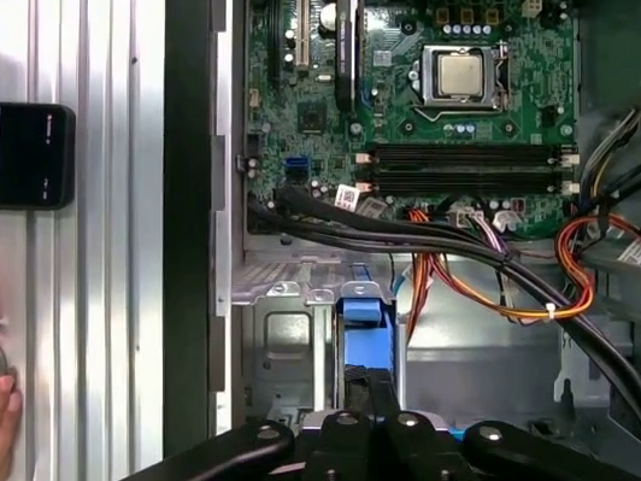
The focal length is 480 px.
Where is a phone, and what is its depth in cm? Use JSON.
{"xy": [9, 154], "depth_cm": 35.2}
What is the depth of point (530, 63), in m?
0.353
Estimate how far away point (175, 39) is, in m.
0.195
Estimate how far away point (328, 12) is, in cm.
34.6
